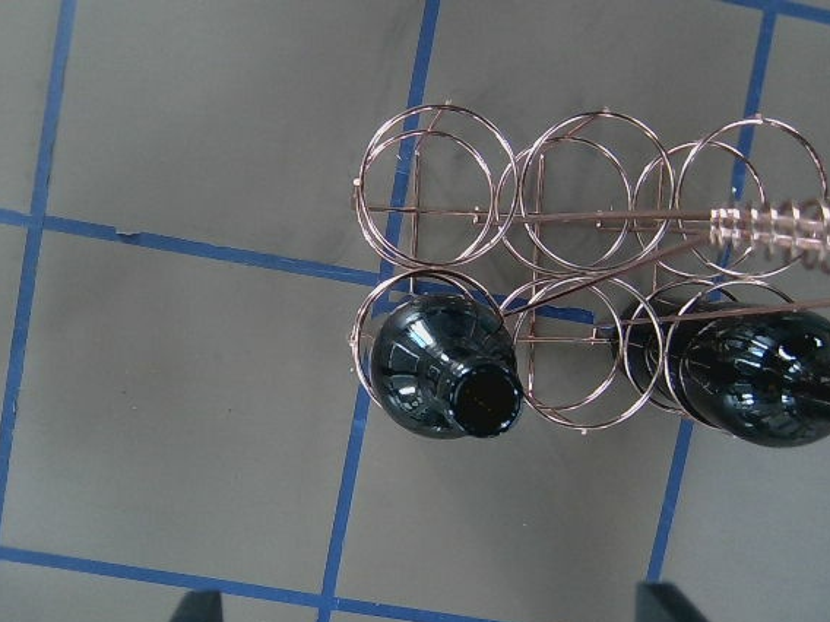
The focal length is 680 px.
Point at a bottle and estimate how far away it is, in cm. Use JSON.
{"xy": [427, 339], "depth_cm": 31.3}
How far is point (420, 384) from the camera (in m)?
0.30
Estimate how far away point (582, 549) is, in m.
0.50
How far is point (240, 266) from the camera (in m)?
0.47
